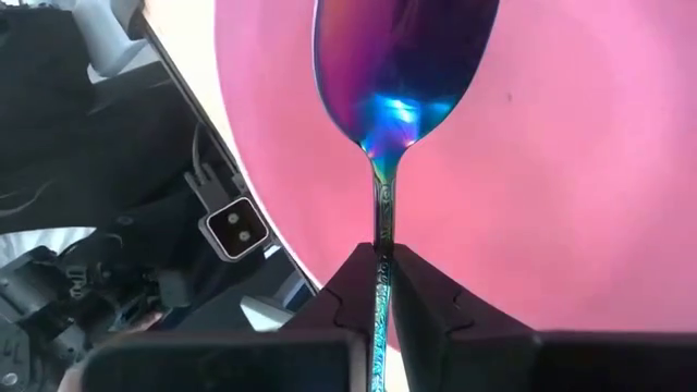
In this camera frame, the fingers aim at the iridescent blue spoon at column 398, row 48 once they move up.
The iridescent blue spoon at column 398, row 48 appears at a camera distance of 0.085 metres.
